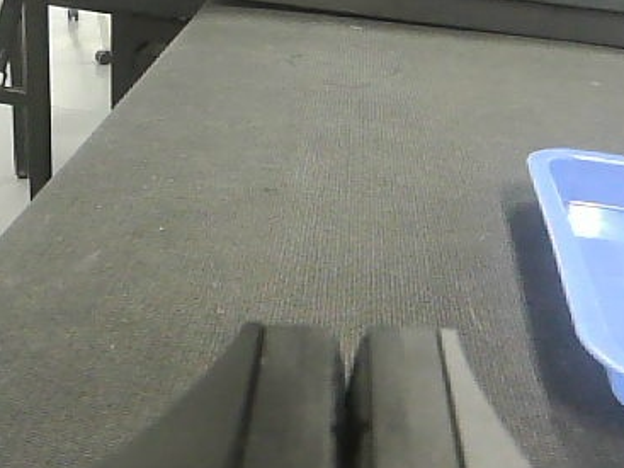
| closer one (the point at (390, 399), the point at (206, 102)) | The point at (390, 399) |
| nearer of the point at (352, 378) and the point at (376, 87) | The point at (352, 378) |
| the point at (162, 182) camera distance | 52 cm |
| point-to-point distance the point at (162, 182)–the point at (206, 102) | 16 cm |
| the point at (342, 373) camera range | 10 cm |
| distance camera to the point at (80, 261) | 43 cm |
